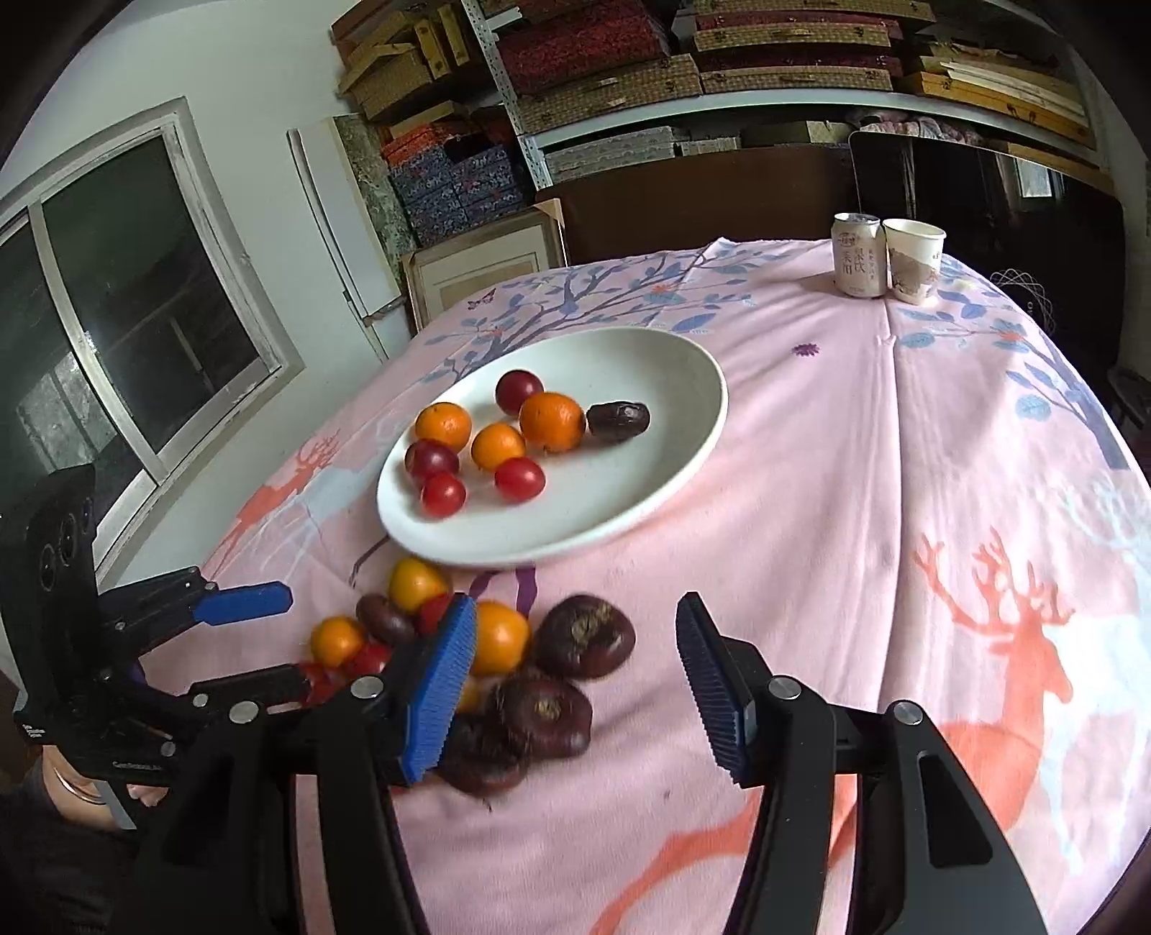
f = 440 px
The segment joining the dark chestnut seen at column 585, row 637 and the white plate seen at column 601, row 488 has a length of 11.1 cm.
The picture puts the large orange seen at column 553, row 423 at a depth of 28.7 cm.
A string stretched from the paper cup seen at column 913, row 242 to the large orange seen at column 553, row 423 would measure 41.2 cm.
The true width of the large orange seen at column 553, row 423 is 4.6 cm.
